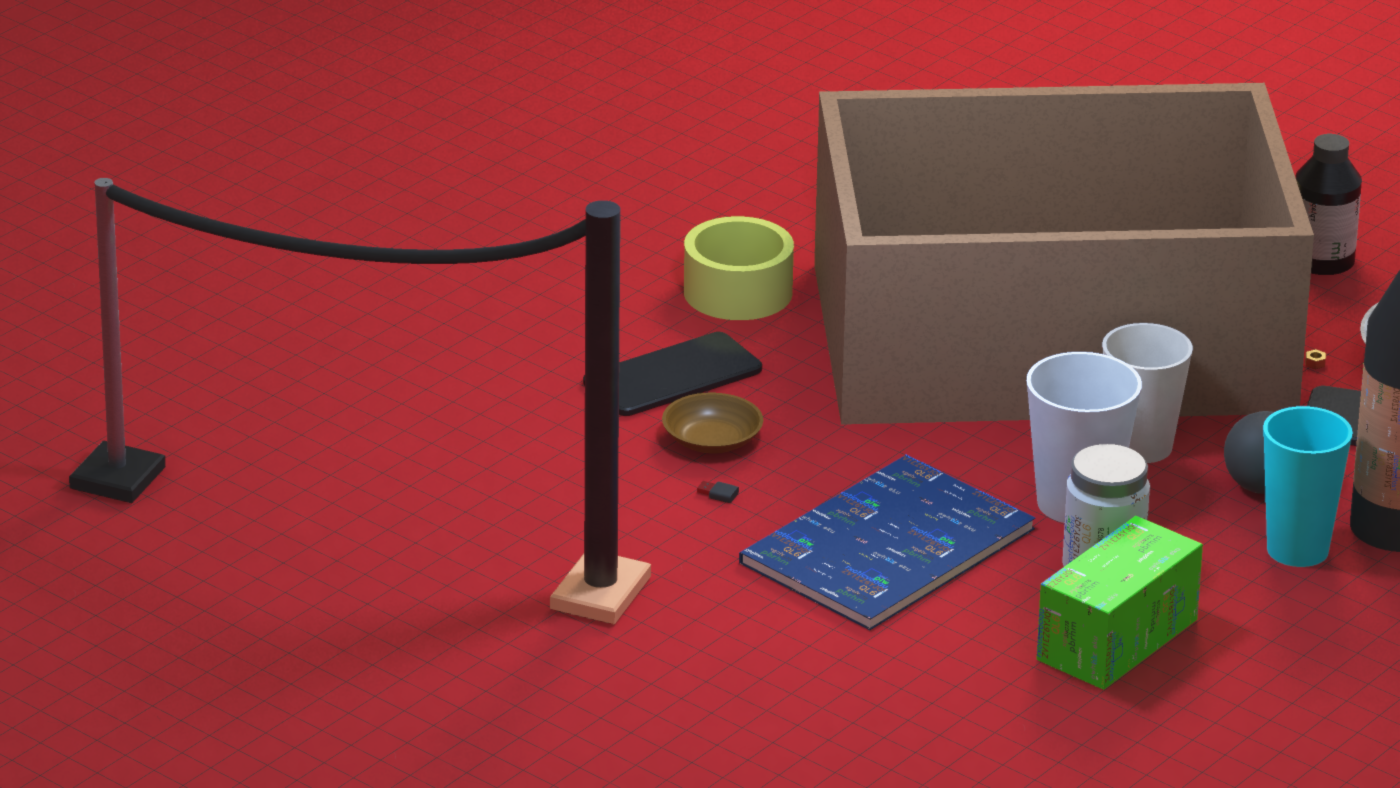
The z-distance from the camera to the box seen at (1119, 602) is 4.24 meters.
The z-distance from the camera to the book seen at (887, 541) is 4.42 meters.
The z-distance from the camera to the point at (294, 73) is 5.09 meters.
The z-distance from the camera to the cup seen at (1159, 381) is 4.49 meters.
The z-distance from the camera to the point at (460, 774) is 4.16 meters.
